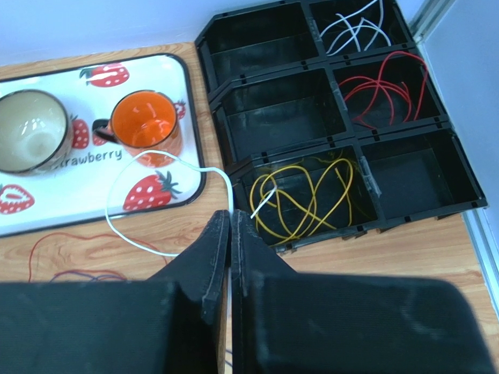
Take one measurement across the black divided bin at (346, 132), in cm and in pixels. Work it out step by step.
Real size ≈ 33.8 cm
Opposite edges: (218, 141), (437, 90)
Size in the image = √((437 - 218)² + (141 - 90)²) = 225 px
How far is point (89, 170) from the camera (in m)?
0.531
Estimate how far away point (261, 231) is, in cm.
49.4
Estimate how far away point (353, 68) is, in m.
0.501
